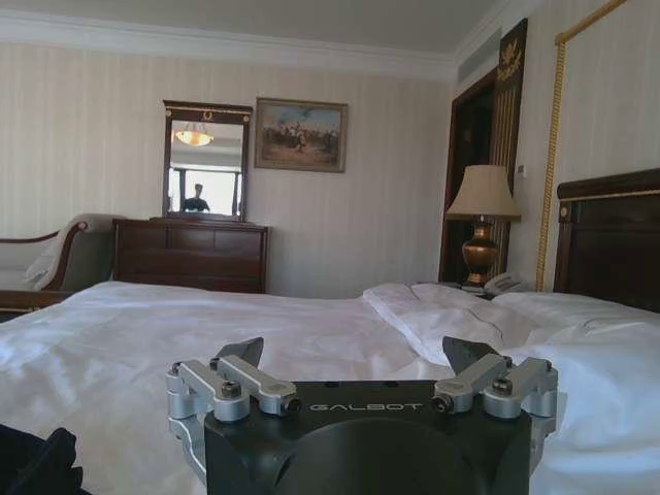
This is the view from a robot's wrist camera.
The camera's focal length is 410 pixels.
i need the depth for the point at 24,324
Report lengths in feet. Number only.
3.5

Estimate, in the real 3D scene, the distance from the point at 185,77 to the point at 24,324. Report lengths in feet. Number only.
9.7

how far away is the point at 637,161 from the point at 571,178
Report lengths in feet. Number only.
1.3

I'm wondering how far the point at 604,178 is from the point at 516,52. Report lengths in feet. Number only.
4.2

